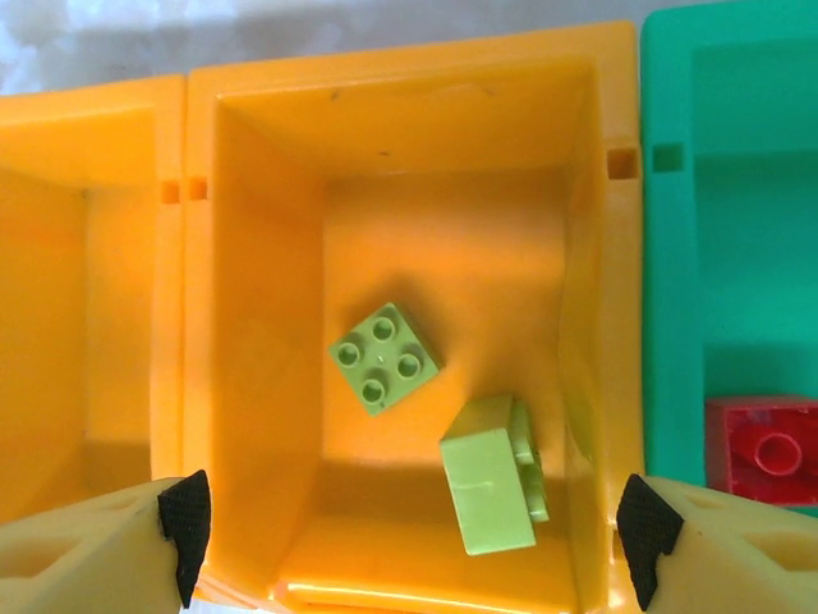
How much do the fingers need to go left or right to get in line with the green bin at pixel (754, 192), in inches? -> right 4.9
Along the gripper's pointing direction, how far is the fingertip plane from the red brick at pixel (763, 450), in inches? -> 2.1
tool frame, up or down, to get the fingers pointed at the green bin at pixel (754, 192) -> up
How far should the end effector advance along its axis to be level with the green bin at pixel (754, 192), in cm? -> 11.0
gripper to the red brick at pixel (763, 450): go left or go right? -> right
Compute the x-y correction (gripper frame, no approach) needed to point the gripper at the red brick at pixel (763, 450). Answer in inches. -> right 4.4, down 1.4
